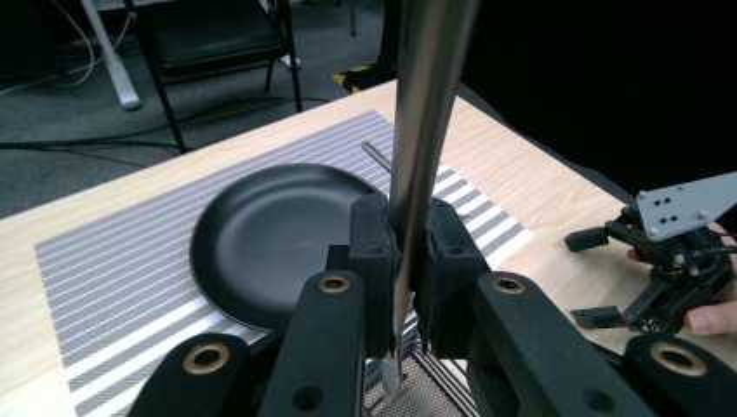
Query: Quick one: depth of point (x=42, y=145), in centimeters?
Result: About 132.8 cm.
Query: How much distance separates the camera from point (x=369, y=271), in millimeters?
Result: About 77 mm.
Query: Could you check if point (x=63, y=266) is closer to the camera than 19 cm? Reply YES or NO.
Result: NO.
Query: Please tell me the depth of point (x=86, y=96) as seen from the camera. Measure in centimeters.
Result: About 154.3 cm.
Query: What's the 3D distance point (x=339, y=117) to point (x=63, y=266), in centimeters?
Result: About 37.6 cm.
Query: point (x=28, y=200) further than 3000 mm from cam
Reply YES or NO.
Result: NO.
